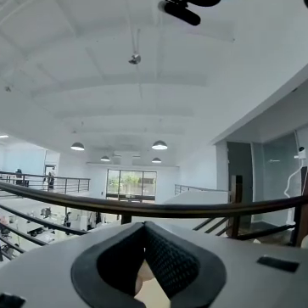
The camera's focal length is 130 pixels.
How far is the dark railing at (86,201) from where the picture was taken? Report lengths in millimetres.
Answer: 682 millimetres
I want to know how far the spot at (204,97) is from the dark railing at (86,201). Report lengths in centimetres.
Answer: 387.0 centimetres
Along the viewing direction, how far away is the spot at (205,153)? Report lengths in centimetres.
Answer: 396.0 centimetres
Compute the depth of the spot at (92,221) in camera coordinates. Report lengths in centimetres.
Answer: 713.2 centimetres
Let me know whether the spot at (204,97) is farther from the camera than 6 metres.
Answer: No
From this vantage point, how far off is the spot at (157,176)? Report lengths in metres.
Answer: 6.814 metres
